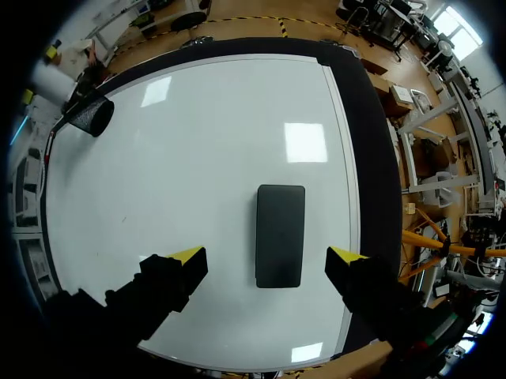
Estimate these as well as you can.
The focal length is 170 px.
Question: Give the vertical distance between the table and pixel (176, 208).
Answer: 0.000 m

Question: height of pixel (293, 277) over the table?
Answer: 0.041 m

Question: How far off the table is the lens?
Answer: 0.199 m

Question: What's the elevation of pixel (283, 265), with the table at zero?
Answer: 0.040 m

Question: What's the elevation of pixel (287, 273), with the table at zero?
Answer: 0.040 m

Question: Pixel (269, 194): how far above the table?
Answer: 0.038 m

